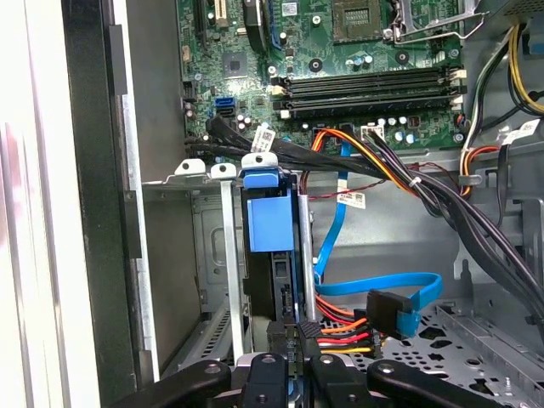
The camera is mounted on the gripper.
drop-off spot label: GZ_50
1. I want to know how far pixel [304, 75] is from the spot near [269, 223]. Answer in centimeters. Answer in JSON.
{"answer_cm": 18.7}
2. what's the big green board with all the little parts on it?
it's a computer motherboard.
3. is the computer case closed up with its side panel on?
no, the case is open and you can see right inside it.
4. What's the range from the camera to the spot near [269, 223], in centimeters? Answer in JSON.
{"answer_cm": 16.5}
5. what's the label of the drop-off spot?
the drop-off spot is labelled GZ_50.
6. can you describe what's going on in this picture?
it's a view into an open metal computer case, with a green circuit board at the top and a thick bundle of black wires running across to the right. there are also blue flat cables, some red, orange and yellow wires, and a blue plastic piece near the middle. the black gripper pokes in from the bottom edge.
